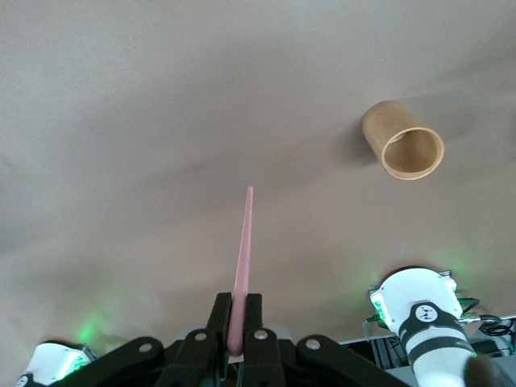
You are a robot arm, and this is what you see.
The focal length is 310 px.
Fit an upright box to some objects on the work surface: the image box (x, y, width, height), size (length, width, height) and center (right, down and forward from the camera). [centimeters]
1. wooden cup: [362, 101, 82, 79], [8.8, 7.9, 12.4], [21.4, -8.7, 47.7] cm

